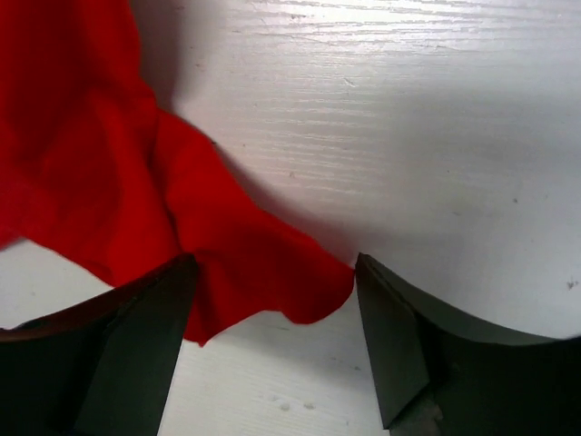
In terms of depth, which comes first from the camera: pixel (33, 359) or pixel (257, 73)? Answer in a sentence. Of pixel (33, 359) and pixel (257, 73), the one in front from the camera's view is pixel (33, 359).
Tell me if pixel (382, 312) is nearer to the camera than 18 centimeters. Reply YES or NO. YES
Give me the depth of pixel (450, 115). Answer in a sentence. Relative to the camera, pixel (450, 115) sits at a depth of 12.4 centimeters.
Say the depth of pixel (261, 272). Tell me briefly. The depth at pixel (261, 272) is 15.2 centimeters.
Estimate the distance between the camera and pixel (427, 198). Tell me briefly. The depth of pixel (427, 198) is 13.7 centimeters.
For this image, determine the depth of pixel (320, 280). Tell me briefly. Pixel (320, 280) lies at roughly 14.1 centimeters from the camera.
